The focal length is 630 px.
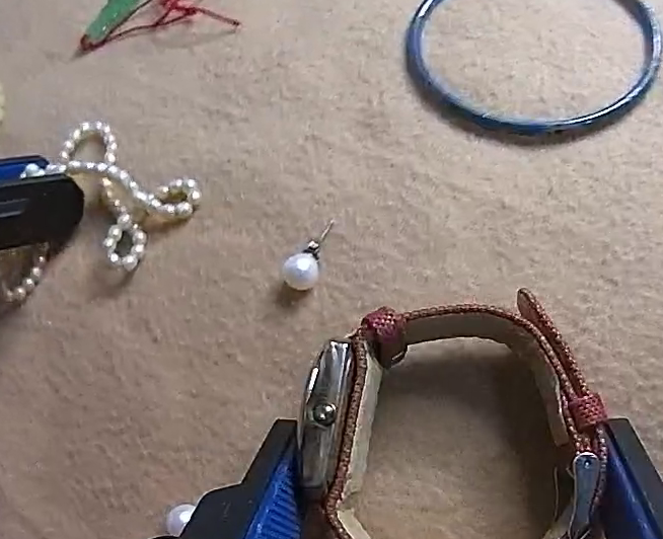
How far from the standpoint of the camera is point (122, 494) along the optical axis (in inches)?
5.61

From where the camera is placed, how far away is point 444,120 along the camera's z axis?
15.5 centimetres

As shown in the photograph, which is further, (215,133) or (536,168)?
(215,133)

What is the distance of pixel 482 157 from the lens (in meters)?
0.148

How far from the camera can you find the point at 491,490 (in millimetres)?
118

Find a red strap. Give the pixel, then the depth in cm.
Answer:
(464, 460), 12.2 cm

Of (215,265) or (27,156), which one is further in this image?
(27,156)

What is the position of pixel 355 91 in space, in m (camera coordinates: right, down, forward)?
(0.006, -0.049, 0.166)

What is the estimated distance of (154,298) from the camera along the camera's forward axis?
160 mm

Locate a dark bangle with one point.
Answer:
(532, 49)

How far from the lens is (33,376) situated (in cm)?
16.4

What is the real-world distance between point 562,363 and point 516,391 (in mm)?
18

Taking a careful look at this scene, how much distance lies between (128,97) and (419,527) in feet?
0.513

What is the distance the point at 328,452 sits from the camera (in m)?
0.106

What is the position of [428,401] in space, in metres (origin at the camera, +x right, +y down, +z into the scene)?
(0.020, 0.028, 0.129)

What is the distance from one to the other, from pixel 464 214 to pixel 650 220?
0.143 ft

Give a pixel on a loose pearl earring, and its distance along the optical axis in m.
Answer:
(299, 268), 0.145 m

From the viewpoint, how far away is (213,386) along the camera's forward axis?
145 mm

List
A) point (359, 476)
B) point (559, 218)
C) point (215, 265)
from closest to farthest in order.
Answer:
1. point (359, 476)
2. point (559, 218)
3. point (215, 265)

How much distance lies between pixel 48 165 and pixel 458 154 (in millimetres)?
128
